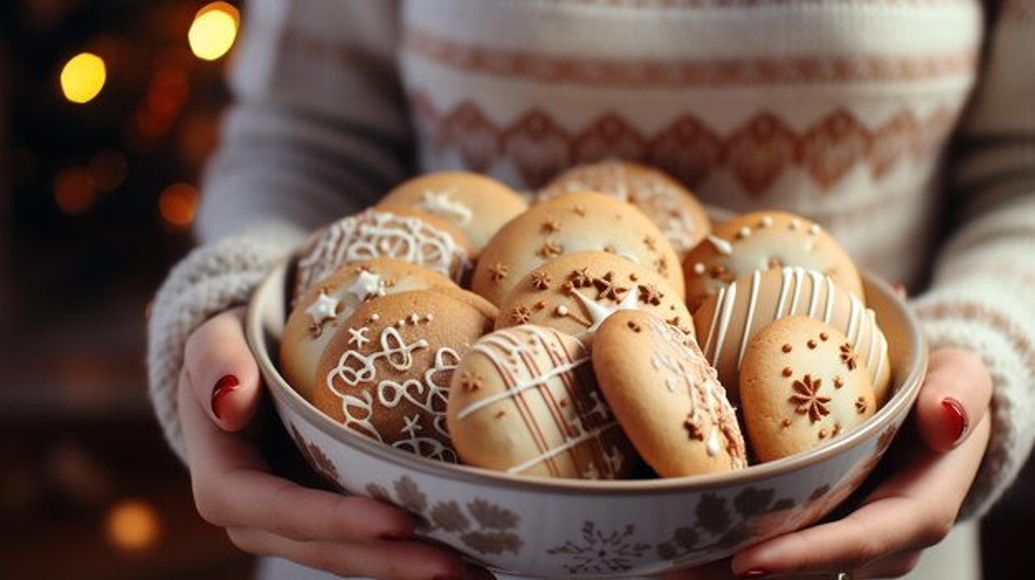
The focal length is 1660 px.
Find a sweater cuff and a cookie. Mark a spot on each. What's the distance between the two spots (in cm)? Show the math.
Sweater cuff: at (197, 306), depth ≈ 61.8 cm
Cookie: at (572, 237), depth ≈ 57.6 cm
Difference across the image ≈ 14.0 cm
Depth difference = 61.8 − 57.6 = 4.2 cm
Straight-line distance = √(difference across the image² + depth difference²) = √(14.0² + 4.2²) = 14.6 cm
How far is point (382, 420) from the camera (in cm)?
52.1
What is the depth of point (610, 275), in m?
0.541
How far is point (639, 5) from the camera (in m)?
0.698
